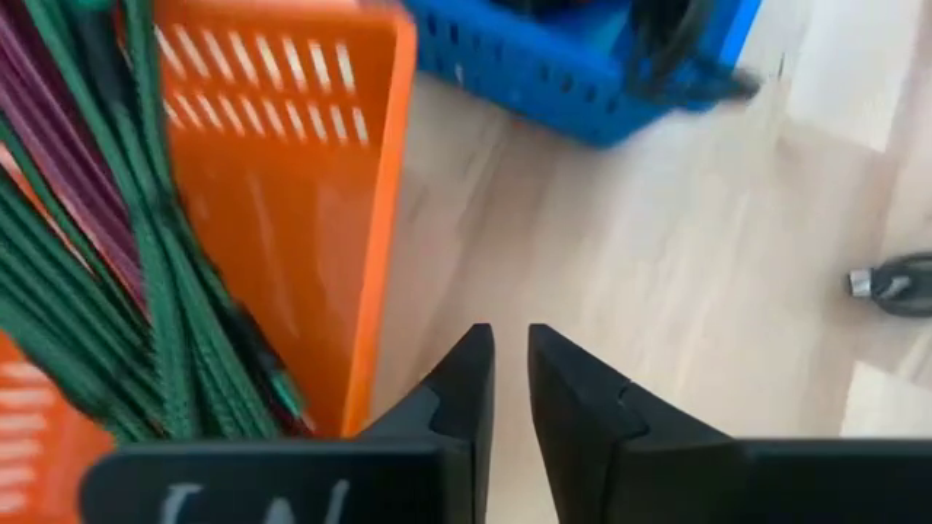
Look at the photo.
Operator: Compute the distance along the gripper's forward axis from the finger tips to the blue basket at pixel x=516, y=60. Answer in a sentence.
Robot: Measured along the approach axis, the fingertips are short of the blue basket at pixel x=516, y=60 by 1.7 in.
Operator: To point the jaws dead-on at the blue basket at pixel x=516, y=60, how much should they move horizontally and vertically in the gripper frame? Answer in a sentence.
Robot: The in-plane displacement from the gripper axis to the blue basket at pixel x=516, y=60 amounts to 0.1 in right and 2.5 in up.
